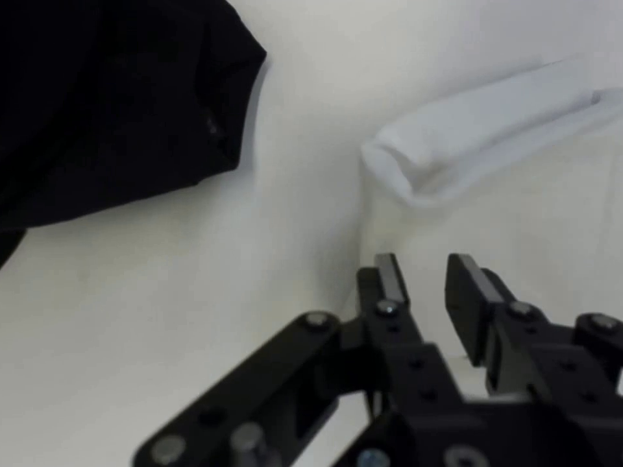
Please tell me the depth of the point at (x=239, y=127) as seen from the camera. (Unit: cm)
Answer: It's about 28.3 cm away.
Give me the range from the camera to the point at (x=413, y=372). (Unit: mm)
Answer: About 91 mm from the camera.
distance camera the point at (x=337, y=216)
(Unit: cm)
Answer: Approximately 30.6 cm.
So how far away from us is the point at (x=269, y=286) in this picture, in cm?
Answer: Maybe 32.5 cm.
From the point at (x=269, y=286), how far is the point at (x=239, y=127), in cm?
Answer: roughly 10.8 cm
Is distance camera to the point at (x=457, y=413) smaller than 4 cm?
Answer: Nope.
